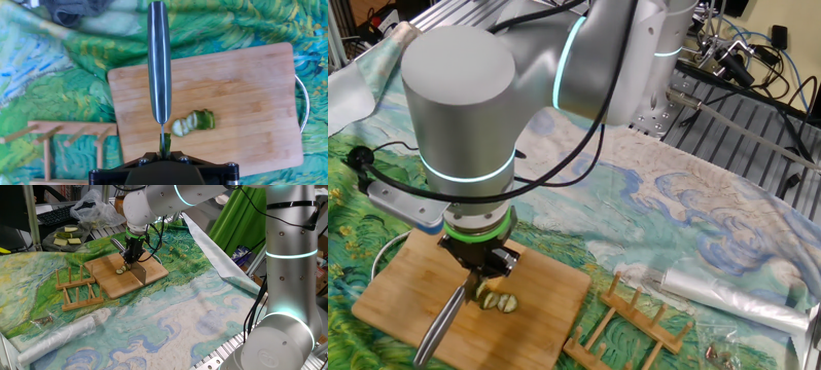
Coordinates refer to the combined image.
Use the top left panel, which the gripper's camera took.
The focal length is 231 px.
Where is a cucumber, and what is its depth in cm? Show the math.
Pixel: (194, 121)
Edges: (171, 128), (213, 116)
Size in the image = sqrt((213 - 171)^2 + (128 - 116)^2) = 44 px
Physical size: about 7.9 cm
Depth = focal length * physical size / size in the image = 231 * 7.9 / 44 = 41.5 cm
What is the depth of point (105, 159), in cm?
43.8
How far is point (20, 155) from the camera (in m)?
0.429
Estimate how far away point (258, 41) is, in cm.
42.9
